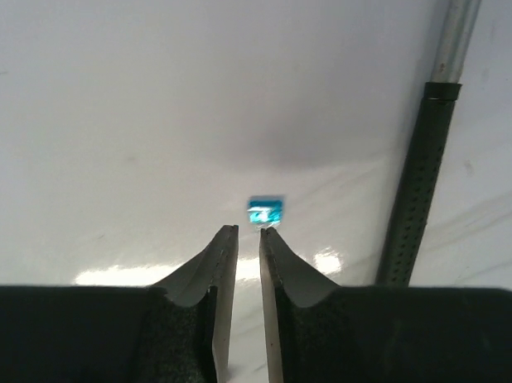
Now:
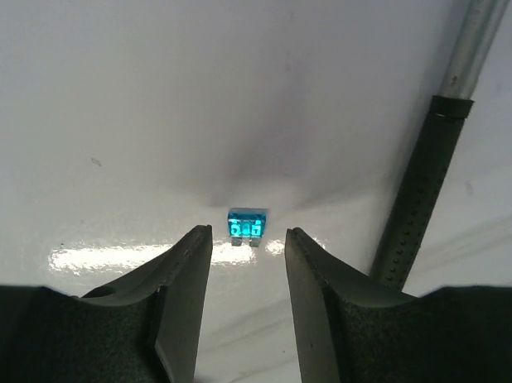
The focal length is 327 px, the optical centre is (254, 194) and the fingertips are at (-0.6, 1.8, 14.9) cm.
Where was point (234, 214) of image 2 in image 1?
[254, 201]
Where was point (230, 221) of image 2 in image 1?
[251, 207]
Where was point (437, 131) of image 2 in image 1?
[432, 114]
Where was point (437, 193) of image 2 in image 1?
[437, 171]
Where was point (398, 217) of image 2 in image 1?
[404, 194]
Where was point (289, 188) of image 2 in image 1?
[303, 173]
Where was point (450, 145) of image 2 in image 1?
[444, 125]
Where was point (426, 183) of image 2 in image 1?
[425, 161]
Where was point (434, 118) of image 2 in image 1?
[428, 102]
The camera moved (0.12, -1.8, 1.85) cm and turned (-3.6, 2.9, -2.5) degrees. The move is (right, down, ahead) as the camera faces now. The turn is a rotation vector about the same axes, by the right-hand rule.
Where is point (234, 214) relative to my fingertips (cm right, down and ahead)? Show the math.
Same point in image 1: (254, 201)
Lens distortion: small
With the camera's turn undone = (254, 201) rotated by (3.6, -2.9, 2.5) degrees = (238, 180)
Shift in y = 180 − 214 = -34 px
Pixels from centre = 180 − 194 = -14 px
Depth = (focal length × move down − pixels from centre × move ahead) / shift = (327 × (-1.8) − (-14) × 1.85) / (-34) = (-588.6 − (-25.9)) / (-34) = -562.7 / (-34) = 16.6 cm
Right of the camera = (x − centre x) × depth / focal length = (234 − 254) × 16.6 / 327 = -1.0 cm
Down from the camera = (y − centre y) × depth / focal length = (214 − 194) × 16.6 / 327 = 1.0 cm
From the fingertips = (right, down, depth) − fingertips = (-1.0, 1.0, 16.6) − (-0.6, 1.8, 14.9) = (-0.4, -0.8, 1.7) cm
Would closing now pinch that exact spot? no
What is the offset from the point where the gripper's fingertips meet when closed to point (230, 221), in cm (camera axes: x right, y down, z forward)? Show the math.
Same point in image 1: (251, 207)
Lens distortion: small
With the camera's turn undone = (251, 207) rotated by (3.6, -2.9, 2.5) degrees = (234, 186)
Shift in y = 186 − 221 = -35 px
Pixels from centre = 186 − 194 = -8 px
Depth = (focal length × move down − pixels from centre × move ahead) / shift = (327 × (-1.8) − (-8) × 1.85) / (-35) = (-588.6 − (-14.8)) / (-35) = -573.8 / (-35) = 16.4 cm
Right of the camera = (x − centre x) × depth / focal length = (230 − 254) × 16.4 / 327 = -1.2 cm
Down from the camera = (y − centre y) × depth / focal length = (221 − 194) × 16.4 / 327 = 1.4 cm
From the fingertips = (right, down, depth) − fingertips = (-1.2, 1.4, 16.4) − (-0.6, 1.8, 14.9) = (-0.6, -0.4, 1.5) cm
Would closing now pinch that exact spot? maybe
